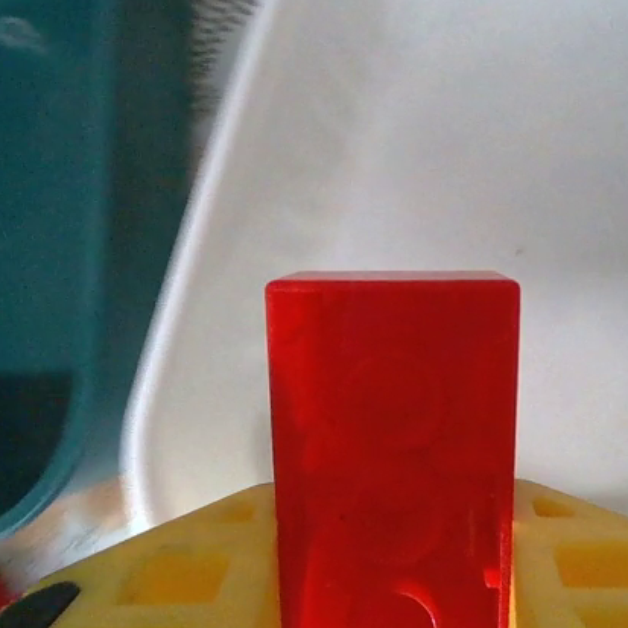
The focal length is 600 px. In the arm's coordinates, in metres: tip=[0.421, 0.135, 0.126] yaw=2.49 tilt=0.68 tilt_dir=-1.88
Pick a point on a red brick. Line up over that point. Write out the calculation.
Red brick: at (393, 456)
Spot straight below the gripper: (392, 514)
Offset right in the image ≈ 0.006 m
Offset up in the image ≈ 0.010 m
Image right, in the arm's axes = (cos(yaw), sin(yaw)) = (cos(2.49), sin(2.49)) = (-0.795, 0.606)
Image up, in the arm's axes = (-sin(yaw), cos(yaw)) = (-0.606, -0.795)
Move = offset right × image right + offset up × image up = 0.006 × (-0.795, 0.606) + 0.010 × (-0.606, -0.795) = (-0.011, -0.004) m
Goal = tip + move = (0.421, 0.135) + (-0.011, -0.004) = (0.410, 0.131) m
Distance to move = √((-0.011)² + (-0.004)²) = 0.012 m
Lined up to begin with (within 0.02 m)? 0.012 < 0.02, so yes
